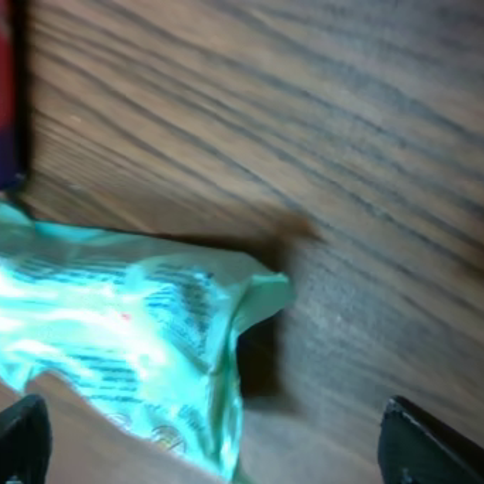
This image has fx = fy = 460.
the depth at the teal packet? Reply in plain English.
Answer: I'd estimate 128 mm.
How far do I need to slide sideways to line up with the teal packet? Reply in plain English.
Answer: 26 mm to the left, approximately.
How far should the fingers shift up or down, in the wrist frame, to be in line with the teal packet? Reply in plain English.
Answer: Target offset 3 mm up.
